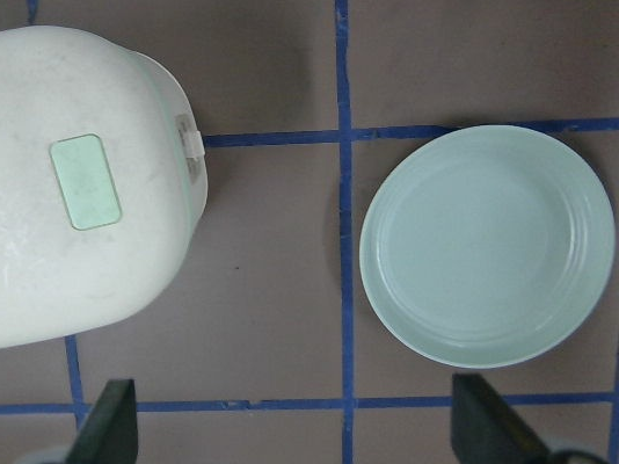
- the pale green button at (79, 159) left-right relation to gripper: left
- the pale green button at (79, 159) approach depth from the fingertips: 4.2 in
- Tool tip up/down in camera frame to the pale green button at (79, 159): up
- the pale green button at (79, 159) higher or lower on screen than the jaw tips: higher
